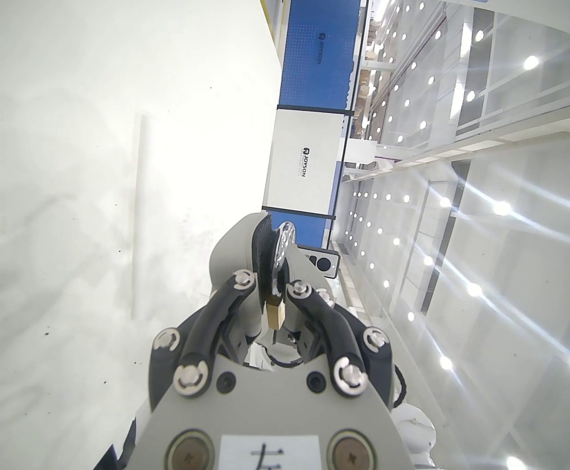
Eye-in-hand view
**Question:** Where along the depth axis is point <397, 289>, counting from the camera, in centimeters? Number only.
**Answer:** 798.2

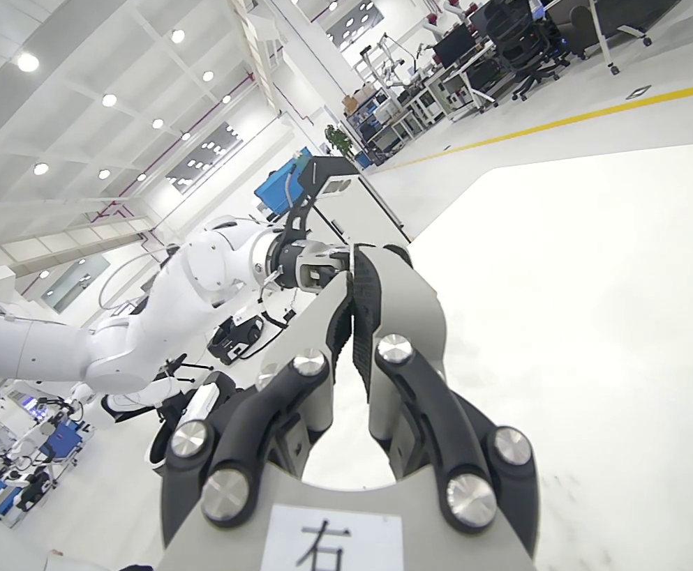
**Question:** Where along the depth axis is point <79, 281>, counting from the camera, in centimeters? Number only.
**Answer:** 548.5

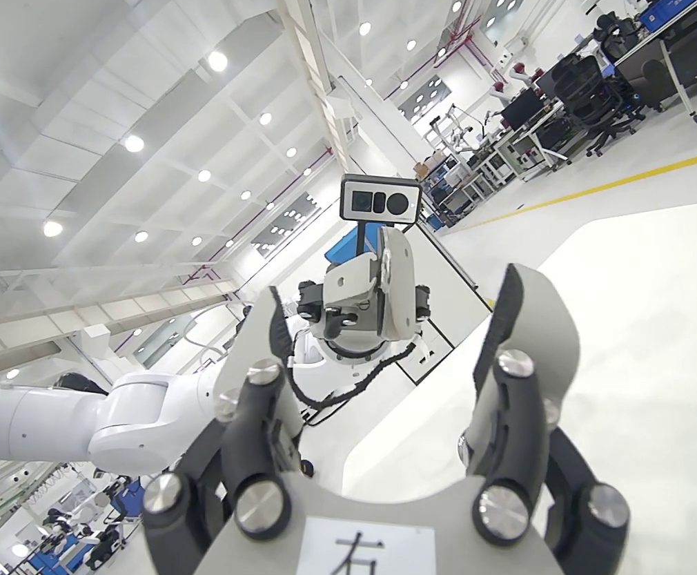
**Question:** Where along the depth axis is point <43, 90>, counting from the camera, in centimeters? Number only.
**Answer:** 298.5

